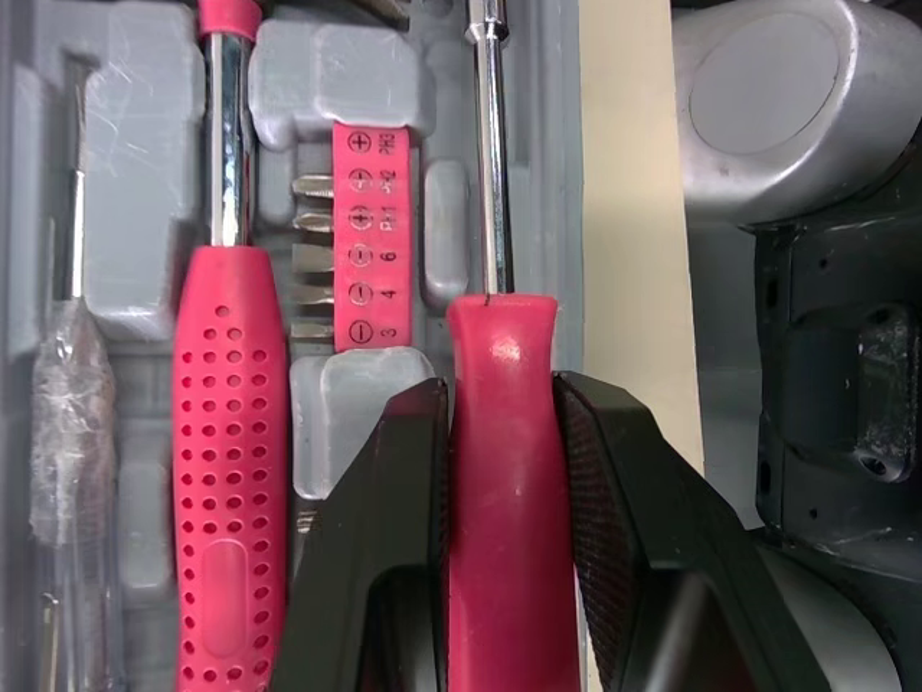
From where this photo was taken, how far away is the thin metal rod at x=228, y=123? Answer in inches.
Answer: about 4.6 in
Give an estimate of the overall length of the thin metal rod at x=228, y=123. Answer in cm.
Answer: about 4.4 cm
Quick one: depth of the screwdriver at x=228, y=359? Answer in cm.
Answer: about 10.9 cm
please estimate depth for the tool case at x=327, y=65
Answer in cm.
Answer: about 11.5 cm
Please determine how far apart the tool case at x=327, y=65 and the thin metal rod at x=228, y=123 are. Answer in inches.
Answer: about 0.9 in
